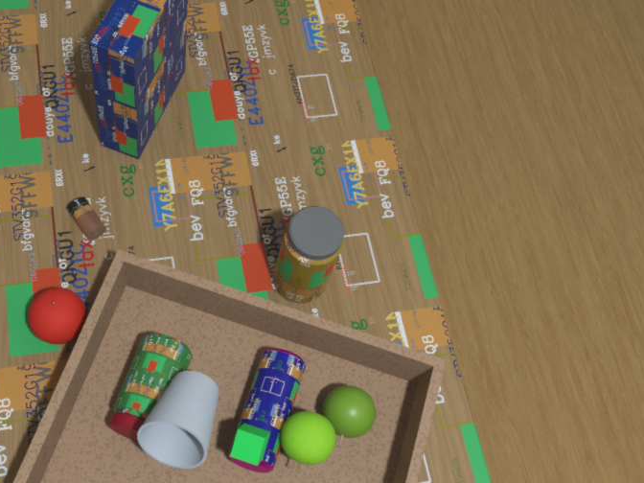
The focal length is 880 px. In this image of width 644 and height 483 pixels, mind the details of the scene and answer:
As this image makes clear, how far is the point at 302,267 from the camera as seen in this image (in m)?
1.00

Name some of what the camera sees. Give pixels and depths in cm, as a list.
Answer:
- box [136, 69]: 98.8 cm
- jar [148, 380]: 96.3 cm
- can [271, 402]: 98.4 cm
- battery [86, 218]: 107.8 cm

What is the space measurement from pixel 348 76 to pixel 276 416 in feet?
1.73

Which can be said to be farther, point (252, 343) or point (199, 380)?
point (252, 343)

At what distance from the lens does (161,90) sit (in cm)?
113.5

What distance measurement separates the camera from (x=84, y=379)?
1.01 m

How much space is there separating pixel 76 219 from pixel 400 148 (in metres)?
1.12

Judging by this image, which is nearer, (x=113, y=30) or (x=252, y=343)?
(x=113, y=30)

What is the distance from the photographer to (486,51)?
2247 millimetres

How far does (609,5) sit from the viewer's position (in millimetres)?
2384

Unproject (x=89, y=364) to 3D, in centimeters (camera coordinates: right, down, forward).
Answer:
(-26.9, 14.2, 100.9)

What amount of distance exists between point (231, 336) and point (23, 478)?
292mm

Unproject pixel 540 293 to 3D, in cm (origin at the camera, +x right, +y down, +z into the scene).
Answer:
(48.3, 11.6, 196.7)

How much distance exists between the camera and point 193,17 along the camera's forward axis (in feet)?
4.17

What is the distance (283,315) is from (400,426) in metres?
0.20

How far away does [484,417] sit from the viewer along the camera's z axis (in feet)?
5.97

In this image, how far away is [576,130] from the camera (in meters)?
2.18
